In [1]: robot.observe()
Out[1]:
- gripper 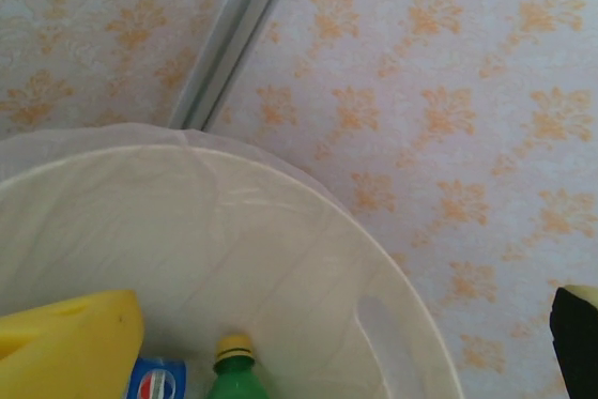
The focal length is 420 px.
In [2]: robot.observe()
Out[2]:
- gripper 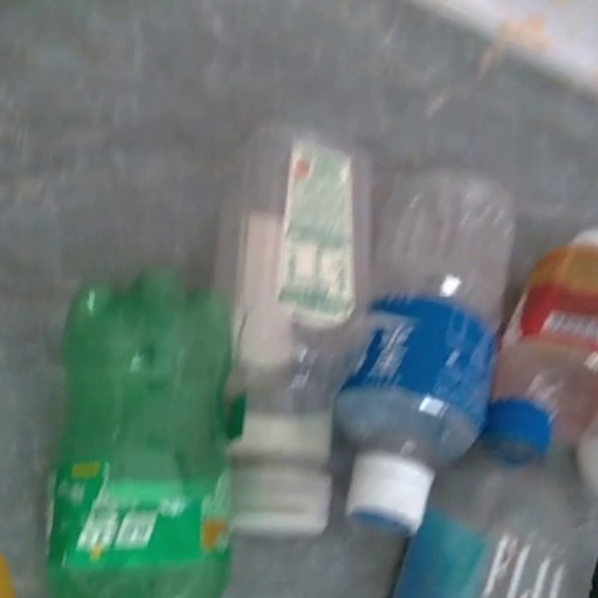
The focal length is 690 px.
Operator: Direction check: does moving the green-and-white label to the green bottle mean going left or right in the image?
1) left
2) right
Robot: 1)
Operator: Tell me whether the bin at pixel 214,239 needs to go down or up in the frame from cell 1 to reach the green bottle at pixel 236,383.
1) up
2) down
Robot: 2)
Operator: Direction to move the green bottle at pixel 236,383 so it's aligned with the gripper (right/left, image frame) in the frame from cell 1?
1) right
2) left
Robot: 1)
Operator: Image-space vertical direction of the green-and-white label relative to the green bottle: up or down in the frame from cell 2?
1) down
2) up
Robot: 2)
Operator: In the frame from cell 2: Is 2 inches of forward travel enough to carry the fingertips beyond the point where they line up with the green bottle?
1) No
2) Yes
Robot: 1)
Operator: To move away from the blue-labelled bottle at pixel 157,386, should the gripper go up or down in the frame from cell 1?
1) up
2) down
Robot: 1)
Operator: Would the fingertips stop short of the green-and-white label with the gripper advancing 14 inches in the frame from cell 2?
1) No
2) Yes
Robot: 1)
